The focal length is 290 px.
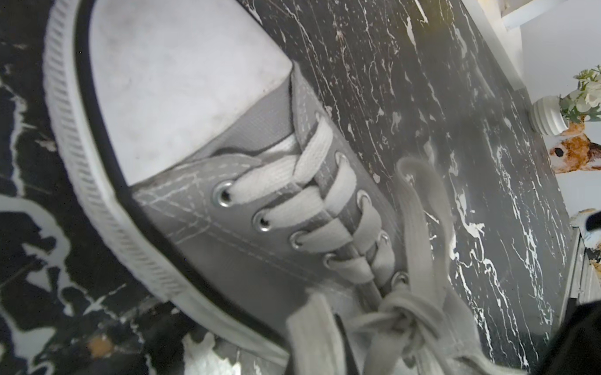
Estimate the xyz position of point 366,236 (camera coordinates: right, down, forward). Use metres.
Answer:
(0.026, 0.018, 0.116)

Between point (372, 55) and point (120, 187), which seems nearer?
point (120, 187)

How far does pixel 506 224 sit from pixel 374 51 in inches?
9.67

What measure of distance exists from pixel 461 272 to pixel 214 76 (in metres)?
0.24

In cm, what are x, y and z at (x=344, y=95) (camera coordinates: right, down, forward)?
(2.9, -5.6, 18.5)

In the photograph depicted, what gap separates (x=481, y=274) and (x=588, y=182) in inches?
18.84

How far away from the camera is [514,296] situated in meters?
0.30

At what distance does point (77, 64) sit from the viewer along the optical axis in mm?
74

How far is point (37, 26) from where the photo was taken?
9.8 centimetres

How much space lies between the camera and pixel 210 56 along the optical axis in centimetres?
8.9

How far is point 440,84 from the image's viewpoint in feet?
0.90

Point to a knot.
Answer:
(401, 313)

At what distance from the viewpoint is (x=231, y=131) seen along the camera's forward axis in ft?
0.30

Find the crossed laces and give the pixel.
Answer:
(320, 198)

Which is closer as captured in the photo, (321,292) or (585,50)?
(321,292)

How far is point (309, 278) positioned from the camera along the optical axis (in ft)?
0.38

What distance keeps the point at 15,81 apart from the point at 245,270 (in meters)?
0.09

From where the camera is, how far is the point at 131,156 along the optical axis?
0.08 m

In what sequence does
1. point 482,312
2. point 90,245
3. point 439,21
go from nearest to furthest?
point 90,245 < point 482,312 < point 439,21
